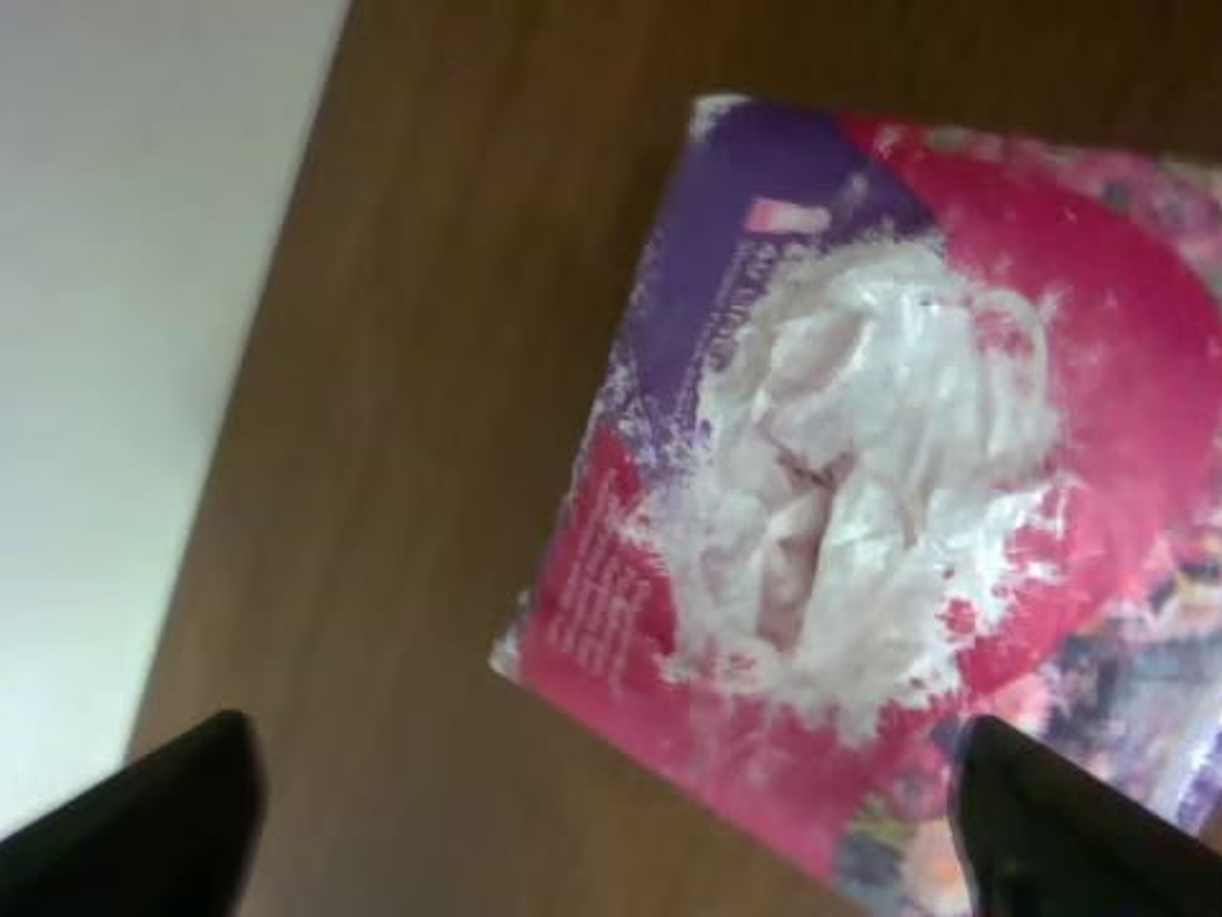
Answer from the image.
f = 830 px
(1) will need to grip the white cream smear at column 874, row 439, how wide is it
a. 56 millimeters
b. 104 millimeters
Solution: a.
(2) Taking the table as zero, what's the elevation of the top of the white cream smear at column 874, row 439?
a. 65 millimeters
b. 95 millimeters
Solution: a.
